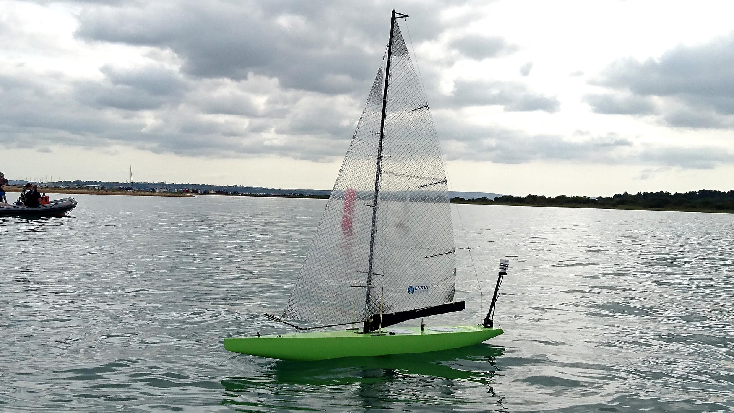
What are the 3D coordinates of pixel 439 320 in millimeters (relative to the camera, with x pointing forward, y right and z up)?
(20469, 2784, -4371)

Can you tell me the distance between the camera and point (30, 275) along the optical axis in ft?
85.8

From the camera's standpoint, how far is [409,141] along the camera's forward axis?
587 inches

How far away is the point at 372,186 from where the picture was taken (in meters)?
14.7

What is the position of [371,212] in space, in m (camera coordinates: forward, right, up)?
(14.80, 0.12, -0.16)

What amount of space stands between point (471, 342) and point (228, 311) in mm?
9379

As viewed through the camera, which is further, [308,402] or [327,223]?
[327,223]

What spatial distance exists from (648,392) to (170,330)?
13.8 metres

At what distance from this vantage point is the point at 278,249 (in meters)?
42.3

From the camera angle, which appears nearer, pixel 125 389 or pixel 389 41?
pixel 125 389

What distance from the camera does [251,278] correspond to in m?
28.0

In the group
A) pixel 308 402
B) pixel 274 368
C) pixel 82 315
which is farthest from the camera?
pixel 82 315

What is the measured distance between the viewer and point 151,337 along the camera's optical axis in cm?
1619

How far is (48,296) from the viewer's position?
2134 cm

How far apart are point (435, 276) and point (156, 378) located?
780 cm

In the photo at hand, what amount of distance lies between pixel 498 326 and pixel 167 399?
12.1m

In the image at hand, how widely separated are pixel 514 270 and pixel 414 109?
22.4 meters

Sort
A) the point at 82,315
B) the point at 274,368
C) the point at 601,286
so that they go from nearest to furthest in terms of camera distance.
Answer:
the point at 274,368 < the point at 82,315 < the point at 601,286

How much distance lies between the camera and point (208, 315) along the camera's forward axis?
19297mm

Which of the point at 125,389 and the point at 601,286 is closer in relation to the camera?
the point at 125,389

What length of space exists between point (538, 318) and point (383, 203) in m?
9.97

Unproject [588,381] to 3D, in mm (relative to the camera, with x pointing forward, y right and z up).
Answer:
(13852, 5772, -4549)

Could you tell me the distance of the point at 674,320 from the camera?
69.5 ft
